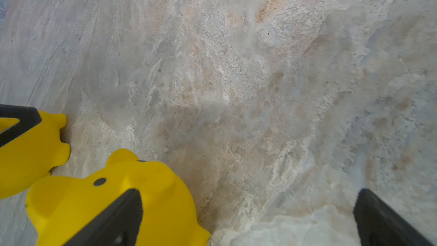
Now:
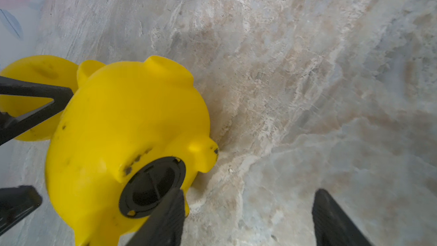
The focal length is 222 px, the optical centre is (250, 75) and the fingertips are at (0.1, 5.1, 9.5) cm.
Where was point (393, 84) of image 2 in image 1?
[357, 178]
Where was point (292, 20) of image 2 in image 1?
[269, 101]
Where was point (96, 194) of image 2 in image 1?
out of view
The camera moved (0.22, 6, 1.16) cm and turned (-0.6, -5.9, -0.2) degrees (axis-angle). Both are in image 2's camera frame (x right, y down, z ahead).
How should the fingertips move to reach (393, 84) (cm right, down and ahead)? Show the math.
In image 1: (357, 178)
Lens distortion: small
Without the rotation = (357, 178) rotated by (0.6, 5.9, 0.2) degrees = (386, 181)
Parallax in y = 181 - 84 = 97 px
Pixels from centre = 181 - 75 = 106 px
Depth = (focal length · move down - pixels from centre · move ahead) / parallax = (222 · 6 - 106 · 1.16) / 97 = (1332 - 122.96) / 97 = 1209.04 / 97 = 12.5 cm
Right of the camera = (x - centre x) · depth / focal length = (393 - 250) · 12.5 / 222 = 8.1 cm
Down from the camera = (y - centre y) · depth / focal length = (84 - 75) · 12.5 / 222 = 0.5 cm
From the fingertips = (right, down, depth) - fingertips = (8.1, 0.5, 12.5) - (0.1, 5.1, 9.5) = (8.0, -4.6, 3.0) cm
Between the fingers? no
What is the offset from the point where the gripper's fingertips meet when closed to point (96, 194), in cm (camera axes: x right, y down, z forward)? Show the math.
In image 1: out of view, so can't triangulate
Depth ≈ 12.4 cm
Right of the camera ≈ -8.6 cm
Down from the camera ≈ 6.2 cm
From the fingertips = (right, down, depth) - fingertips = (-8.6, 6.2, 12.4) - (0.1, 5.1, 9.5) = (-8.7, 1.1, 2.9) cm
Between the fingers? no
